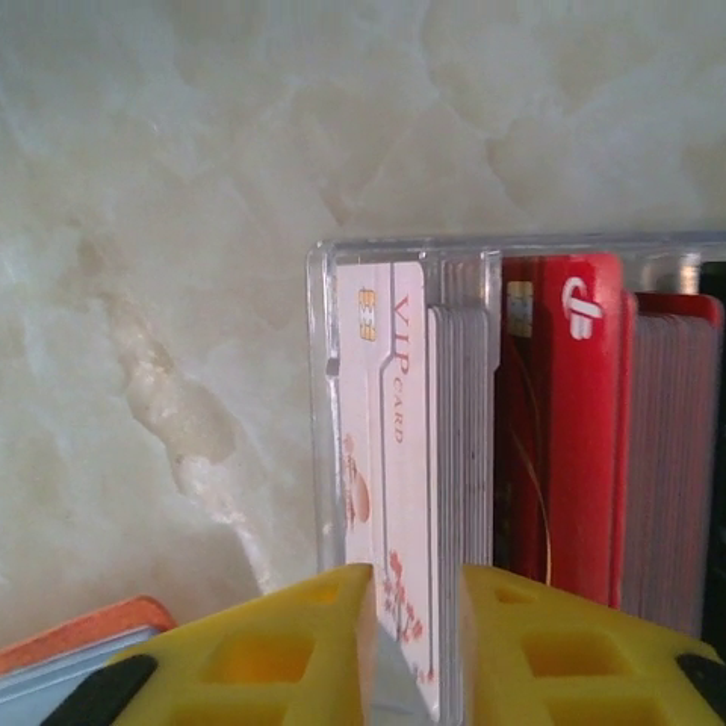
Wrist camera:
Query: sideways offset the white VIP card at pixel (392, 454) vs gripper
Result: Left by 0.5 cm
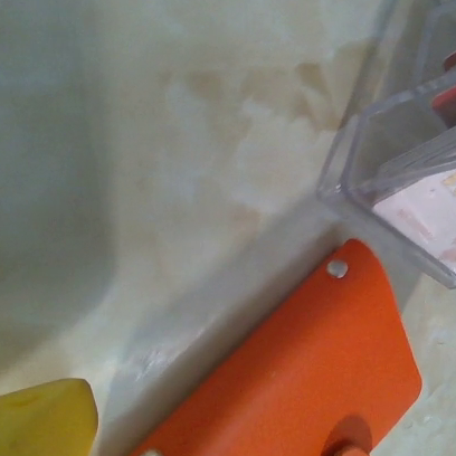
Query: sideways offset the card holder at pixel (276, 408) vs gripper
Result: Left by 0.5 cm
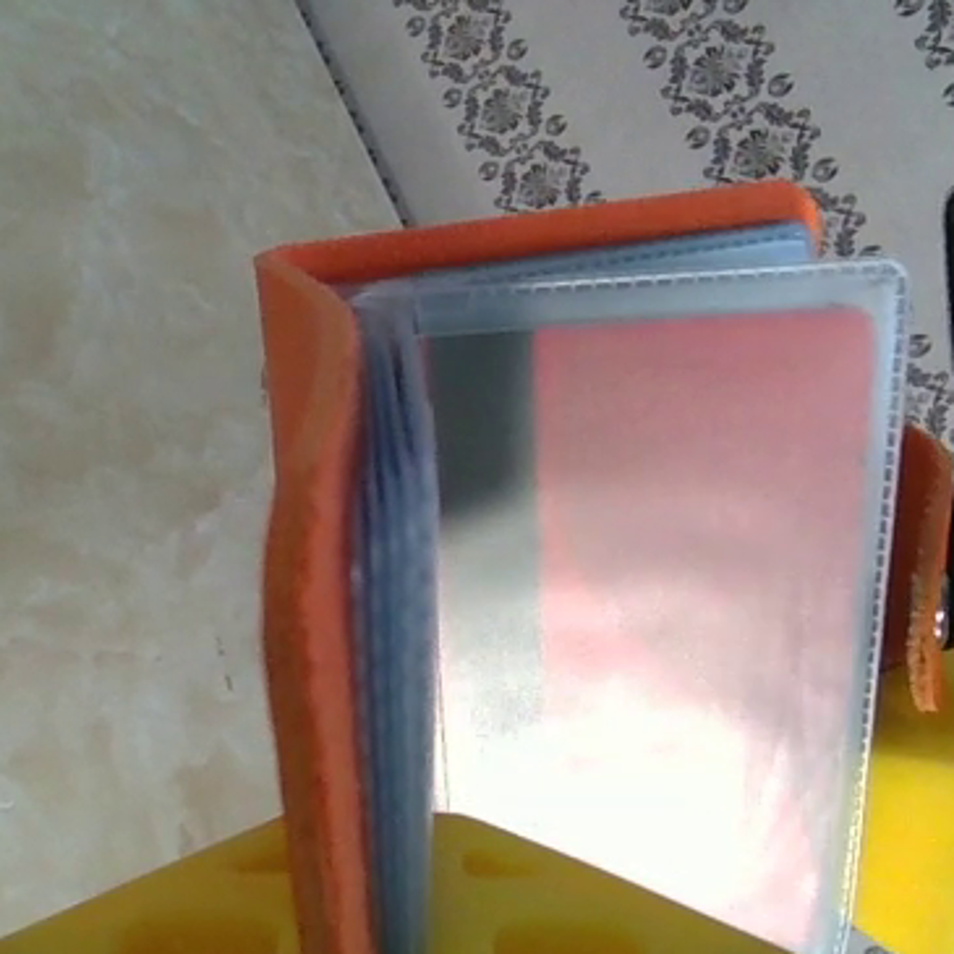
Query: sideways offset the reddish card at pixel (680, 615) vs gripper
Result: Right by 3.2 cm
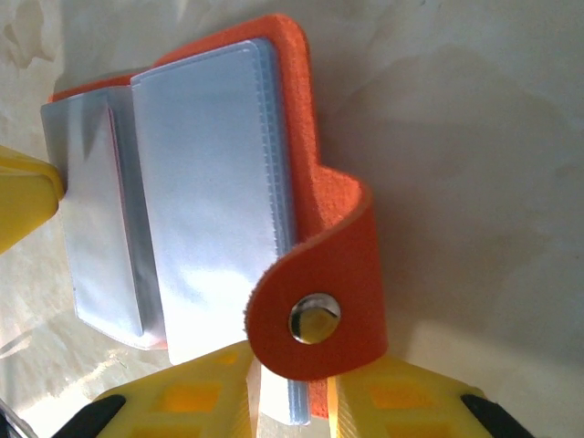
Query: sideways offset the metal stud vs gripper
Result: Right by 0.3 cm
